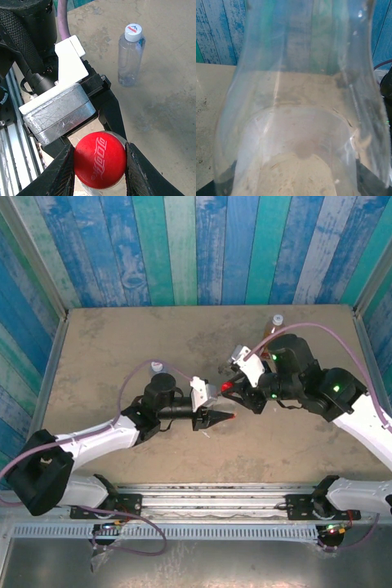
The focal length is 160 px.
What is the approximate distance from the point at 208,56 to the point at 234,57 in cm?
13.0

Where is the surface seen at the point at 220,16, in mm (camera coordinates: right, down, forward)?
(-281, -310, 603)

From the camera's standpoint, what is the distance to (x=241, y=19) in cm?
59.7

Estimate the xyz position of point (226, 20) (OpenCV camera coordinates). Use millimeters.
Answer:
(-261, -298, 608)

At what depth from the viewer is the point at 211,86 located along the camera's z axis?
0.526 metres

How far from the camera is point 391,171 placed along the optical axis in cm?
30.4

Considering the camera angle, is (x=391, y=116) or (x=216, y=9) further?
(x=216, y=9)

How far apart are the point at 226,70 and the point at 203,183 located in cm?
43.5

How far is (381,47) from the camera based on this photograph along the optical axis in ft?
1.904

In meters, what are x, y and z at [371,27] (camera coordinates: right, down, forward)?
(0.267, -0.242, 0.544)

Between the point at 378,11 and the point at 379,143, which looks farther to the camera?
the point at 378,11

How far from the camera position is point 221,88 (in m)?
0.514

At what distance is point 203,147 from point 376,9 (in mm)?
631

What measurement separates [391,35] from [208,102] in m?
0.635

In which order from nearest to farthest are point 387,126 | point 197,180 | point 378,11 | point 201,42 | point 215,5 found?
1. point 197,180
2. point 387,126
3. point 378,11
4. point 215,5
5. point 201,42

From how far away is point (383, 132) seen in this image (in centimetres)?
35.5

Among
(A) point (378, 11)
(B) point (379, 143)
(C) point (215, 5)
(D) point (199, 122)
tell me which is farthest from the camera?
(C) point (215, 5)

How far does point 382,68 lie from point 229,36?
2.071ft

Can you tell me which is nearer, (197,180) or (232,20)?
(197,180)

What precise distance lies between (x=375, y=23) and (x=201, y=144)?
2.053 ft

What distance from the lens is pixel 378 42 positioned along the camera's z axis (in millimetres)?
573

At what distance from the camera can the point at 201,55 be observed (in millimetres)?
716

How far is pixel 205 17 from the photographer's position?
61.3 cm
